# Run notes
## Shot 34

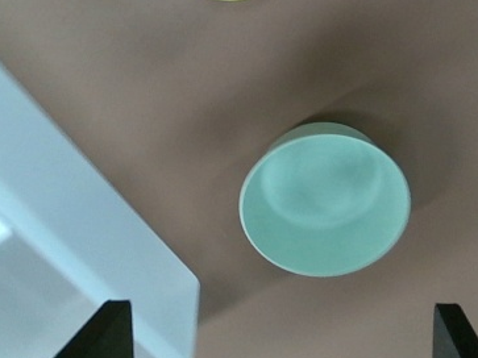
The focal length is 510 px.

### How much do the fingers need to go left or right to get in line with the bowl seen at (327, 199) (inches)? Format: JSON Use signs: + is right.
{"right_in": 0.7}

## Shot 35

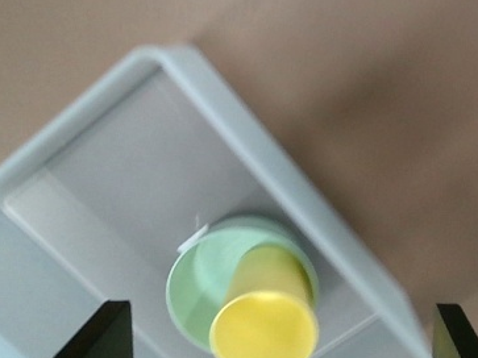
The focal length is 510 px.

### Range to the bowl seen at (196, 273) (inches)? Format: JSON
{"value_in": 16.6}

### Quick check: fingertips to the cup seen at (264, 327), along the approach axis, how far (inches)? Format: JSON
{"value_in": 6.9}

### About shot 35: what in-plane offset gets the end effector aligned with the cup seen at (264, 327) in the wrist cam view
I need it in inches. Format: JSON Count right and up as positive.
{"right_in": -1.0, "up_in": -3.8}

